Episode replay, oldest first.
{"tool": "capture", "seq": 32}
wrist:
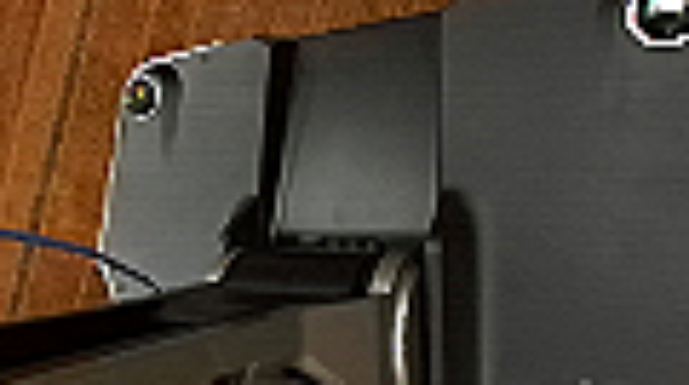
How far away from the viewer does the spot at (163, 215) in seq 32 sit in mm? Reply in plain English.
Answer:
581 mm from the camera.
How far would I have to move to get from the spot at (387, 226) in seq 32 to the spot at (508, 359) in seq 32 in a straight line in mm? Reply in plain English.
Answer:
Estimated: 149 mm.
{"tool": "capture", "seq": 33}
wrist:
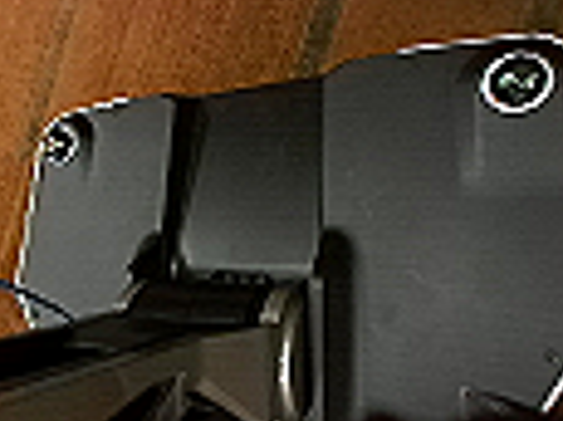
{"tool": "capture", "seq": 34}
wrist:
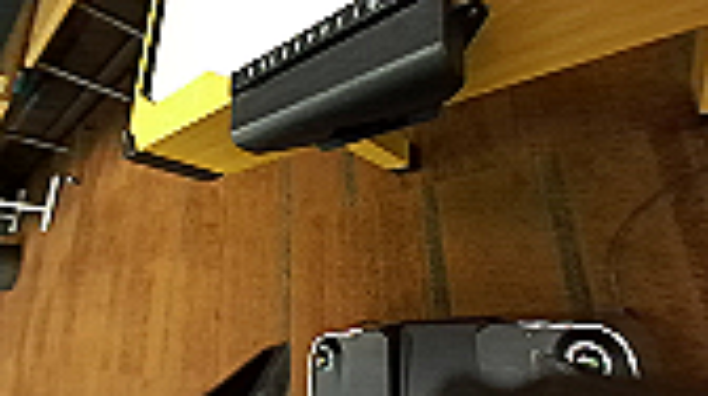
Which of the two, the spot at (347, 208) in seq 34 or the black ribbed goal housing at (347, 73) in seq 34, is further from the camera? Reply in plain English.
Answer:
the spot at (347, 208) in seq 34
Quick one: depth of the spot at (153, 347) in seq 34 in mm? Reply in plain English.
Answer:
Looks like 1897 mm.
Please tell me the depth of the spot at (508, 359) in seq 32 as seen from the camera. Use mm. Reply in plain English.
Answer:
I'd say 395 mm.
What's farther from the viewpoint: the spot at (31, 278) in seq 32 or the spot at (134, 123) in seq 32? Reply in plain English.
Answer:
I think the spot at (31, 278) in seq 32.
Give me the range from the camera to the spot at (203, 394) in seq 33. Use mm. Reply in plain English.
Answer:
284 mm, roughly.
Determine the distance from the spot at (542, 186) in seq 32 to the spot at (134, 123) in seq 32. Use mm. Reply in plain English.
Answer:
Approximately 460 mm.
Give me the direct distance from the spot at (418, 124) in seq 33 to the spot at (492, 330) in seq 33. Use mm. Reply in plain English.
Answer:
Estimated: 191 mm.
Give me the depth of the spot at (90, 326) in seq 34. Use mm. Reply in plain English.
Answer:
Looks like 2442 mm.
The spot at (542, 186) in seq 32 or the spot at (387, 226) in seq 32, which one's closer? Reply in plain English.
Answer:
Looks like the spot at (542, 186) in seq 32.
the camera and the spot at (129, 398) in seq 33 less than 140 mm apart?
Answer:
no
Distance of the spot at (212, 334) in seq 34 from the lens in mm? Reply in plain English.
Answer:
Approximately 1628 mm.
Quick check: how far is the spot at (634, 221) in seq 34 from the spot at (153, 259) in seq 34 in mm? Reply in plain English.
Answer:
It comes to 2139 mm.
